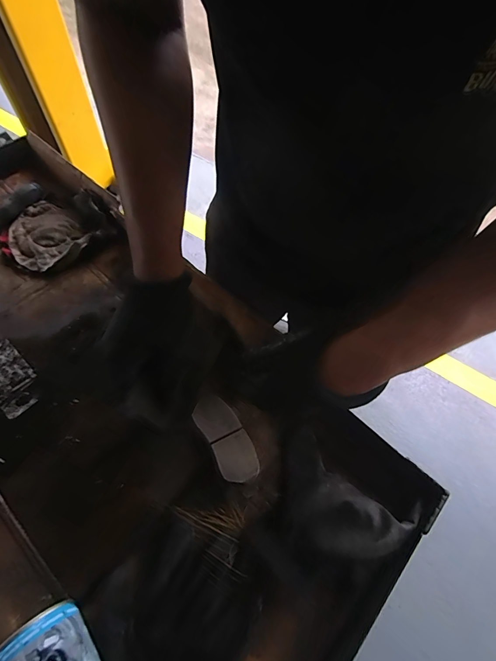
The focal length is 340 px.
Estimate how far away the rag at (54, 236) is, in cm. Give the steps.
Edges: (69, 211), (18, 265)
Real size ≈ 11.0 cm
Size in pixels = √((69 − 18)² + (265 − 211)²) = 74 px
Distance from the camera = focal length × real size / size in pixels = 340 × 11.0 / 74 = 50.5 cm
